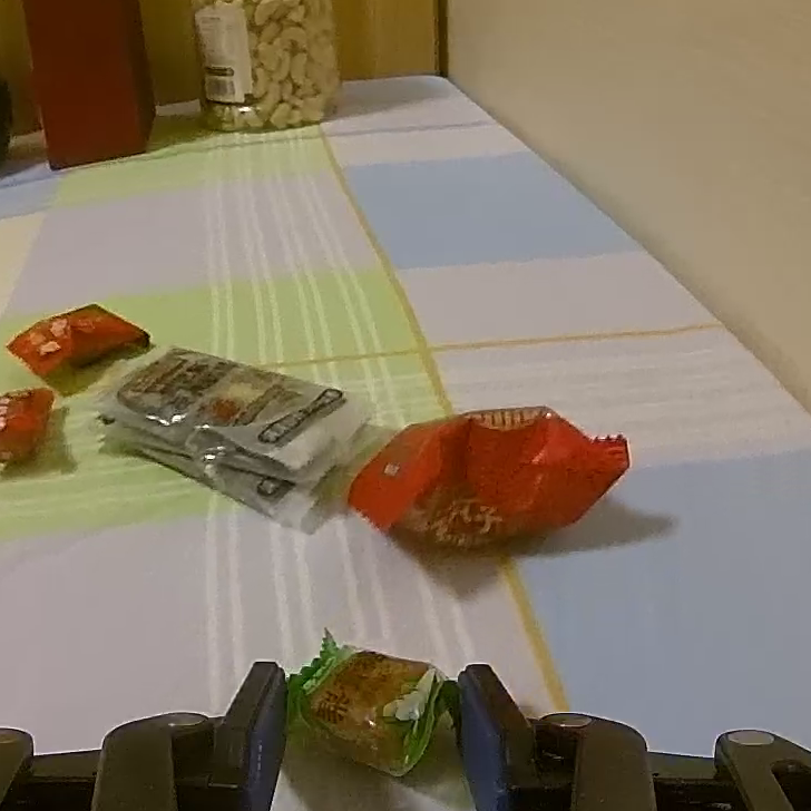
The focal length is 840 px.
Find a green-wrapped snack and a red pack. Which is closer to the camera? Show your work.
Green-wrapped snack: at (370, 706), depth ≈ 13.4 cm
Red pack: at (469, 480), depth ≈ 19.0 cm
Compare the depths: 13.4 < 19.0
Closer to the camera: green-wrapped snack
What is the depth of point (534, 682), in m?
0.181
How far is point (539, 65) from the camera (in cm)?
44.8
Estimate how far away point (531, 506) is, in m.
0.193
